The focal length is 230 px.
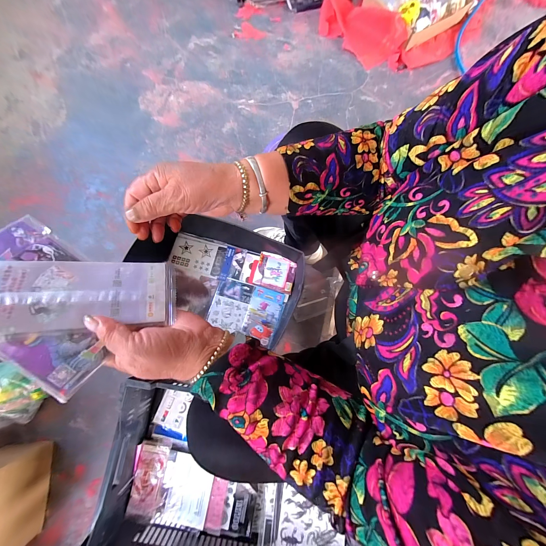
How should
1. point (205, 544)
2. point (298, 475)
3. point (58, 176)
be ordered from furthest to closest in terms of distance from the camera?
1. point (58, 176)
2. point (205, 544)
3. point (298, 475)

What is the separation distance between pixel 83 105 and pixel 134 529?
1451mm

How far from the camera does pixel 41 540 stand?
0.64m

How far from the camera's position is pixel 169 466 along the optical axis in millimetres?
629

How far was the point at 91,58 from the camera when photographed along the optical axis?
1001 millimetres

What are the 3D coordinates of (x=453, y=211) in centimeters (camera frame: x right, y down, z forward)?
(14.1, -4.8, 18.3)

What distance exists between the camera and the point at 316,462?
0.22 metres

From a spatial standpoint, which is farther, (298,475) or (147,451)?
(147,451)

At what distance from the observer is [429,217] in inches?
7.92

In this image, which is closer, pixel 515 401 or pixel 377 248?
pixel 515 401

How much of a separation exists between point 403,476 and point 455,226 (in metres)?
0.19

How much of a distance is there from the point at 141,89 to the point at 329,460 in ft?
4.33

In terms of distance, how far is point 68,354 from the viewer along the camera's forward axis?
20.8cm

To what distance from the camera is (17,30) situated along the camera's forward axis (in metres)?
1.11

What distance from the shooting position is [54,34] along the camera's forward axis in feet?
3.54

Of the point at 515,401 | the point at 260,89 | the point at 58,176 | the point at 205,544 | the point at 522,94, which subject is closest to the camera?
the point at 515,401

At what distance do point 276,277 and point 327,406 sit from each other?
0.52 m

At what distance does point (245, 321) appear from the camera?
71.3cm

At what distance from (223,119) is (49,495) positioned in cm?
132.0

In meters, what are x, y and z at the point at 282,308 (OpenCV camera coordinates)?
(0.030, 0.110, 0.723)

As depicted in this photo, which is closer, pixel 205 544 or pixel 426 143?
pixel 426 143

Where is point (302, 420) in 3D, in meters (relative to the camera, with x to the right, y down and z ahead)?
(0.029, 0.142, 0.225)

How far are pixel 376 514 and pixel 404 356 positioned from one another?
124 mm
